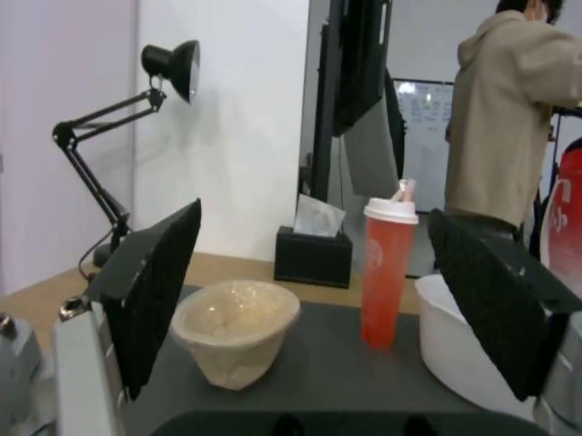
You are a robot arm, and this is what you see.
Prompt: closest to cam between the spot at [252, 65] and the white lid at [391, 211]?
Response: white lid at [391, 211]

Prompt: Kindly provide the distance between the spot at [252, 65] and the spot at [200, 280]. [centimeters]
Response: 51.1

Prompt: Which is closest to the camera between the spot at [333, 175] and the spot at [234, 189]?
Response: spot at [234, 189]

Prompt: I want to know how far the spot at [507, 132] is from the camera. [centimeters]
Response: 121.2

